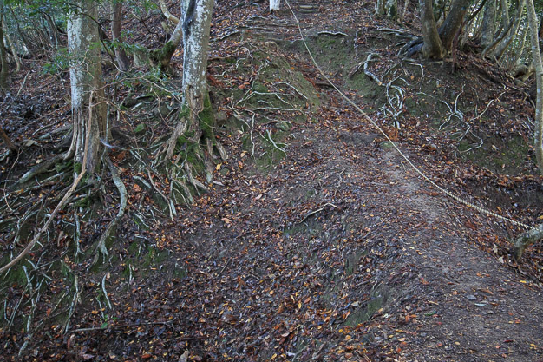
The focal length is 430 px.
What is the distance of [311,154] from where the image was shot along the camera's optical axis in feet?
27.4

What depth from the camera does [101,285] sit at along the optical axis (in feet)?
21.3

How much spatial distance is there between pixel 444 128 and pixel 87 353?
7.87 meters

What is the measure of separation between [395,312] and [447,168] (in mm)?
4582

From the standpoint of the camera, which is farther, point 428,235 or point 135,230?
point 135,230

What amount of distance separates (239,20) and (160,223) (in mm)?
7718

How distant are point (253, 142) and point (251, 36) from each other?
13.8 ft

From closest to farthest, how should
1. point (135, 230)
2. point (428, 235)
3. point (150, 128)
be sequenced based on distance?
point (428, 235) → point (135, 230) → point (150, 128)

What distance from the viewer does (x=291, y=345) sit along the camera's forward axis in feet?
16.5

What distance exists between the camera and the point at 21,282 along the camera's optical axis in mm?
6483

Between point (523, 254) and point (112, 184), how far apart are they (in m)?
6.63

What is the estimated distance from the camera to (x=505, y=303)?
4490mm

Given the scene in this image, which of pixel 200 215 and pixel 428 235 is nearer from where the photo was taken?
pixel 428 235

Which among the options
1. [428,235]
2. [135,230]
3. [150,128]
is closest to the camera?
[428,235]

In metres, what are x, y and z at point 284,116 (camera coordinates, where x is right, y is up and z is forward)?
(0.30, 1.39, 9.21)

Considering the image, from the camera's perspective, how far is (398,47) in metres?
11.4

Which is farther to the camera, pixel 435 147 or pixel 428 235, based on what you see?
pixel 435 147

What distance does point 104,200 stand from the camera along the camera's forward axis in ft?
24.5

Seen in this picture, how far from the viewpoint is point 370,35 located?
12.0 metres

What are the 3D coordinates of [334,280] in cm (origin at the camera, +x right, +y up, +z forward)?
(84, -129, 567)

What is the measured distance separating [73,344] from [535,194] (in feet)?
26.8

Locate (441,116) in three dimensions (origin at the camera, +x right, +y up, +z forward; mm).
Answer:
(3950, 1496, 9582)

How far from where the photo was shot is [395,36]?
11.8 metres
